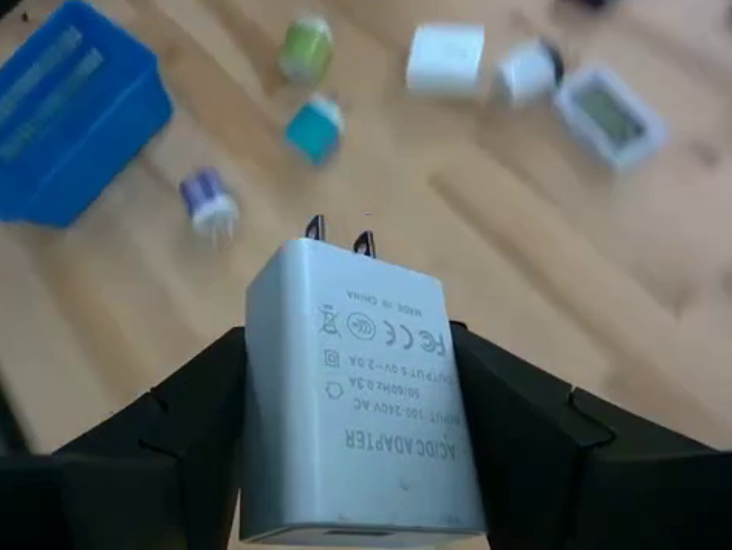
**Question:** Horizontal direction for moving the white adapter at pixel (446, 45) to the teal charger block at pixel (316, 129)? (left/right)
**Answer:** left

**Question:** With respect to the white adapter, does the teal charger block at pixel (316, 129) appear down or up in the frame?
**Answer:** down

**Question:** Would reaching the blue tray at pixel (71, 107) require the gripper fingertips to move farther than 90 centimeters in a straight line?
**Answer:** no

